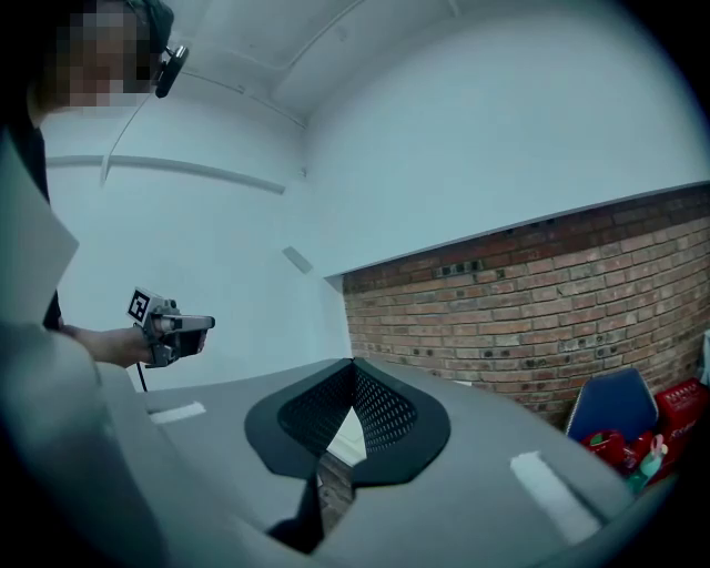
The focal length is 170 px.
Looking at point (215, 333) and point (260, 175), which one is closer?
point (215, 333)

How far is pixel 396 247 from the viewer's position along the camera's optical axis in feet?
2.49

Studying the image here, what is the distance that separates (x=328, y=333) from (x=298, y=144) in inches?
65.61

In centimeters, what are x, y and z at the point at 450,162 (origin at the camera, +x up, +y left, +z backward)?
(48.5, -39.8, -56.1)

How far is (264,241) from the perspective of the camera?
102.0 centimetres

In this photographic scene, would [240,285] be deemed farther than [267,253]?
No

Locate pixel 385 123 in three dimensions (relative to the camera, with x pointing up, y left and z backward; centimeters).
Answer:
(88.5, -17.2, -74.7)

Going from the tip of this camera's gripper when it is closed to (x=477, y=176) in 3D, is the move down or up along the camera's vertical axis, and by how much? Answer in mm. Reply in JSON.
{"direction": "up", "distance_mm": 444}

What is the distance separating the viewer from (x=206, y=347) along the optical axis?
69.1cm

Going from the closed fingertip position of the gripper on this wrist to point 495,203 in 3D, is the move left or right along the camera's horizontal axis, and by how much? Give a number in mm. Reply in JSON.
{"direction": "right", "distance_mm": 511}

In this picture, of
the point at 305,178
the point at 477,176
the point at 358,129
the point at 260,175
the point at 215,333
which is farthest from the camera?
the point at 305,178

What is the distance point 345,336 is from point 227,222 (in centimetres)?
110.0

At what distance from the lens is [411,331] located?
869mm

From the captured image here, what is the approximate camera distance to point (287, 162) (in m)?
1.17

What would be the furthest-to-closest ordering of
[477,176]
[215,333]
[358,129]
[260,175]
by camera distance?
[260,175] > [358,129] > [215,333] > [477,176]

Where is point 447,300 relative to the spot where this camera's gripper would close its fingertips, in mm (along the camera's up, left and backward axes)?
(-48, -447, -632)

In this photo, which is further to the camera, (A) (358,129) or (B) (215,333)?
(A) (358,129)

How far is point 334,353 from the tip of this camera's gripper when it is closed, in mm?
1100

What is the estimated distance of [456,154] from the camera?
540 millimetres

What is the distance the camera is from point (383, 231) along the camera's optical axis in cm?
80.2

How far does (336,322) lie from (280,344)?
1.329 ft

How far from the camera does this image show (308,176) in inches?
48.23

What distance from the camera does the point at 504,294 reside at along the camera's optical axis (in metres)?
0.57

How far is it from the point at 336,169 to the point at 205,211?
2.882 ft

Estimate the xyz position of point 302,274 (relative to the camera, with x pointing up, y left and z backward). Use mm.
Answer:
(31, 377, -1163)

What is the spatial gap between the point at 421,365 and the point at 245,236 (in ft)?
4.25

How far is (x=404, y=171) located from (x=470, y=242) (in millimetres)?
453
